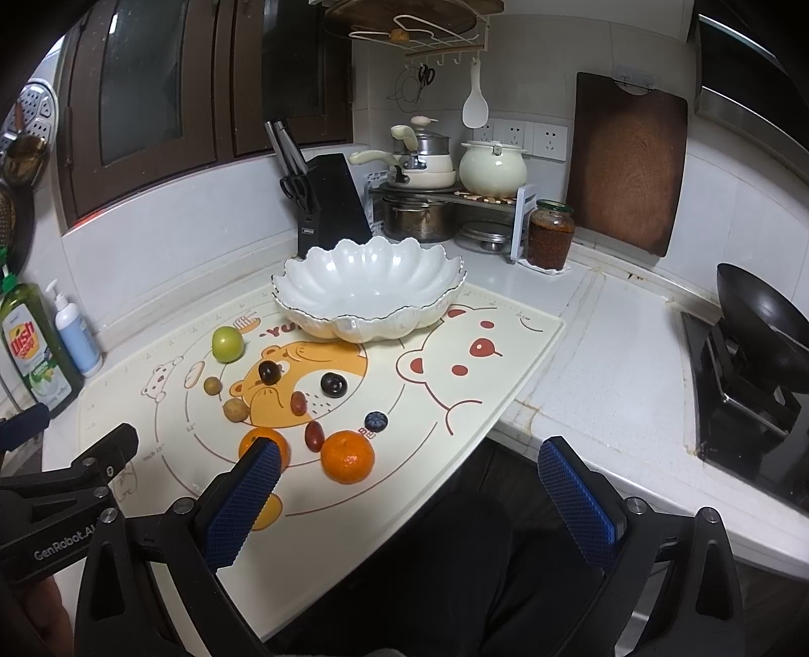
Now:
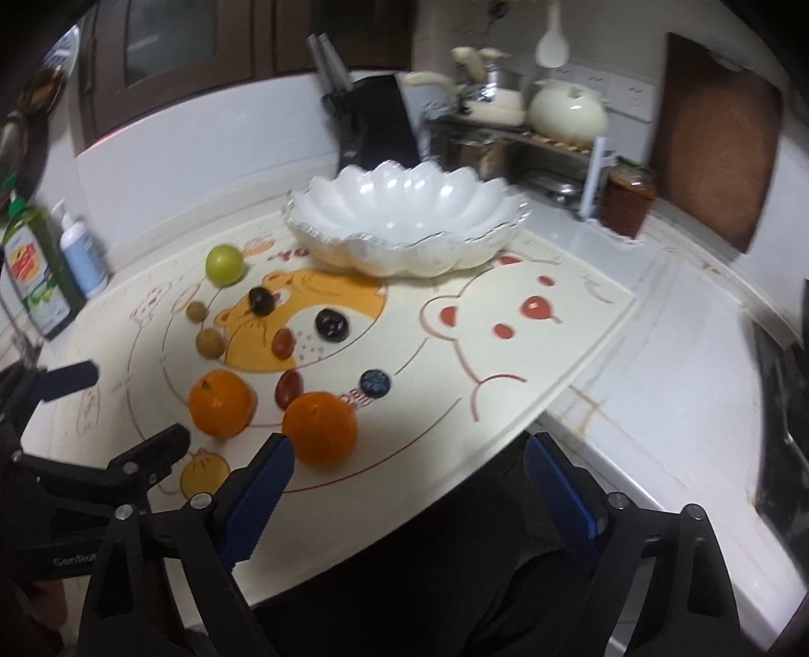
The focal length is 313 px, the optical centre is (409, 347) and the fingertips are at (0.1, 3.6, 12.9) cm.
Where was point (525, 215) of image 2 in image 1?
[465, 276]
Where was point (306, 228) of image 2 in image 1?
[298, 312]
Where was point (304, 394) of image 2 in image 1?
[331, 435]
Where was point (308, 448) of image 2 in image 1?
[343, 469]
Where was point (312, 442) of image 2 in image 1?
[347, 465]
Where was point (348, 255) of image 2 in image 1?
[335, 330]
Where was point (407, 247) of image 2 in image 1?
[381, 320]
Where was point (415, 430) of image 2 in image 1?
[410, 449]
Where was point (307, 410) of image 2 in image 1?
[339, 443]
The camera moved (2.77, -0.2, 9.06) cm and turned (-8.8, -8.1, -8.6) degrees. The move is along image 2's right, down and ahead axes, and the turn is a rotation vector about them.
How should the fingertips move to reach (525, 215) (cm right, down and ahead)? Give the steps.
In image 1: (465, 276)
Lens distortion: too large to triangulate
Estimated depth ≈ 28.2 cm
Right of the camera ≈ 11.9 cm
Down from the camera ≈ -13.5 cm
From the fingertips = (right, down, depth) − fingertips = (11.9, -13.5, 28.2) − (0.1, 3.6, 12.9) = (11.8, -17.1, 15.3) cm
Between the fingers? no
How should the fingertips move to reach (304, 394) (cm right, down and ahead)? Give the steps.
In image 1: (331, 435)
Lens distortion: small
Without the rotation = (331, 435) rotated by (8.8, 8.1, 8.6) degrees = (370, 375)
Disparity in x = 370 − 304 = 66 px
Pixels from centre = 370 − 409 = -39 px
Depth = (focal length × move right − pixels from centre × move ahead) / disparity = (313 × 2.77 − (-39) × 9.06) / 66 = (867.01 − (-353.34)) / 66 = 1220.35 / 66 = 18.5 cm
Right of the camera ≈ -6.5 cm
Down from the camera ≈ 2.9 cm
From the fingertips = (right, down, depth) − fingertips = (-6.5, 2.9, 18.5) − (0.1, 3.6, 12.9) = (-6.6, -0.7, 5.6) cm
Between the fingers? no
